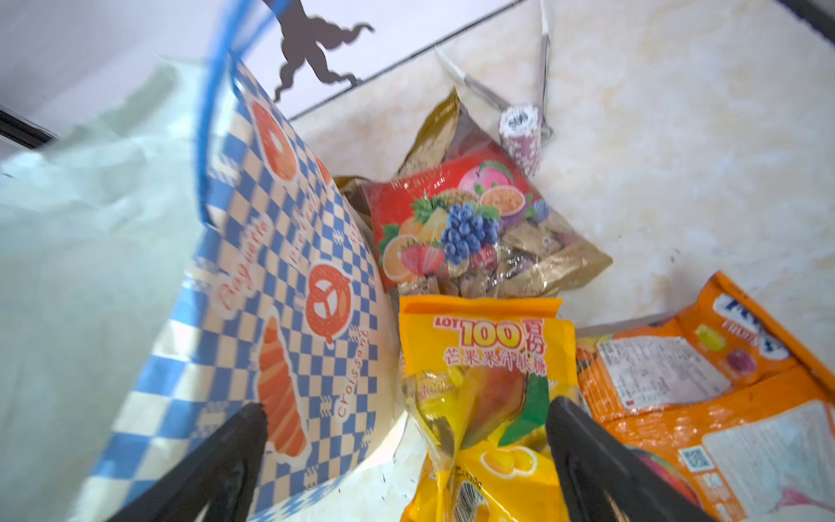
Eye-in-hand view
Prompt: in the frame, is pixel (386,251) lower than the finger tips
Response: No.

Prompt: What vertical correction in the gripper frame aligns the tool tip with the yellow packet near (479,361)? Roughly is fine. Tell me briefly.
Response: The gripper should go 61 mm down.

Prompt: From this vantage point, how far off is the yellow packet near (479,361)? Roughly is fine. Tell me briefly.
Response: It's roughly 191 mm from the lens.

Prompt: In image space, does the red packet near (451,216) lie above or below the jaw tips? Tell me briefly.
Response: In the picture, the red packet near (451,216) is above the jaw tips.

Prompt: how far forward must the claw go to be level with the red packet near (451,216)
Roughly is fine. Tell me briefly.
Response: Something like 206 mm.

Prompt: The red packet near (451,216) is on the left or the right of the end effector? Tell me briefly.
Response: Right, I think.

